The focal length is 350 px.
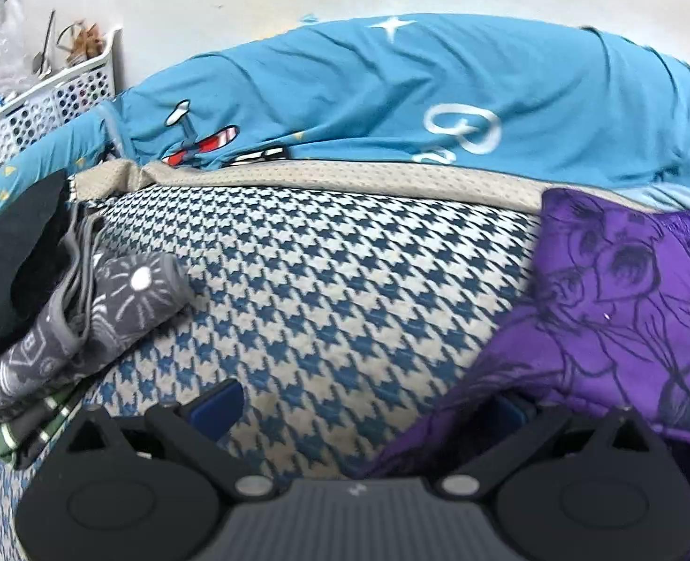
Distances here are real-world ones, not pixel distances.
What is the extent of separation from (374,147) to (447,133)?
7.5 centimetres

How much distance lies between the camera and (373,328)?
0.682 feet

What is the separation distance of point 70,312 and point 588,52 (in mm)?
456

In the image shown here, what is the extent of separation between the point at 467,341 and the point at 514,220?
132 millimetres

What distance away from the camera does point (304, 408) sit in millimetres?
178

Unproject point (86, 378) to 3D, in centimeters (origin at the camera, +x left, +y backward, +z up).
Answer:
(19.6, -20.3, -7.0)

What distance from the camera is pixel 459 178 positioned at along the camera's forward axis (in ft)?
0.95

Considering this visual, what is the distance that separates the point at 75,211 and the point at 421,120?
0.34 meters

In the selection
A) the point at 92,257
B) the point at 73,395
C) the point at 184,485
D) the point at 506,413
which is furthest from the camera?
the point at 92,257

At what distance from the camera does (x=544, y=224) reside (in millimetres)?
203

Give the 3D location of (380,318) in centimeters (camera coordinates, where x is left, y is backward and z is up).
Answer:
(-2.1, -21.3, -2.3)

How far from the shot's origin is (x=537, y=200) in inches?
10.16

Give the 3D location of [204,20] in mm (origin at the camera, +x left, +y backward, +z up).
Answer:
(234, -424, 430)

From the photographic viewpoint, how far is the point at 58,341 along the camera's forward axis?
0.15 m

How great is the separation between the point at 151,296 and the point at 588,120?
368mm

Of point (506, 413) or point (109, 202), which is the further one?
point (109, 202)

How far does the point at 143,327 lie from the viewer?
0.20 metres

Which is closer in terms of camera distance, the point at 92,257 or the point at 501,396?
the point at 501,396

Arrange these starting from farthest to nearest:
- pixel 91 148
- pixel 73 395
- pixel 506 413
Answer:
pixel 91 148
pixel 73 395
pixel 506 413

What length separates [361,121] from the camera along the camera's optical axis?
1.082 ft

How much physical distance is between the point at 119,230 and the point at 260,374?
1.044 ft

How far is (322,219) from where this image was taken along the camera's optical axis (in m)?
0.31

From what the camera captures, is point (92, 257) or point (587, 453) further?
point (92, 257)
